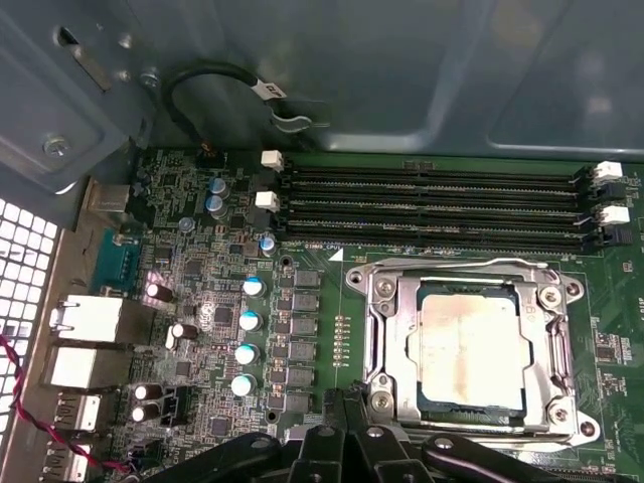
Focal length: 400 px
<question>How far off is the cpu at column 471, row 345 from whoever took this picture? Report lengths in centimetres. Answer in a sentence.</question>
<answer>In camera coordinates, the cpu at column 471, row 345 has a depth of 16.2 cm.</answer>
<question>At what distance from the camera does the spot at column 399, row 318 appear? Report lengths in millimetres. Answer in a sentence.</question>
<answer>The depth of the spot at column 399, row 318 is 168 mm.</answer>
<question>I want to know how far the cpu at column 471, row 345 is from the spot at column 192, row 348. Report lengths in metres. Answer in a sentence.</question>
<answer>The estimated distance from the spot at column 192, row 348 to the cpu at column 471, row 345 is 0.119 m.</answer>
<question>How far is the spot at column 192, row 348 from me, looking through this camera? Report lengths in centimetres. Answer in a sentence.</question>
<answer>From the lens, the spot at column 192, row 348 is about 17.6 cm away.</answer>
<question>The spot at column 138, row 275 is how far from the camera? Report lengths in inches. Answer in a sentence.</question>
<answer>The z-distance from the camera to the spot at column 138, row 275 is 7.4 in.</answer>
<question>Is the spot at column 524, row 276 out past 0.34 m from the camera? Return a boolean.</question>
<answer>False</answer>
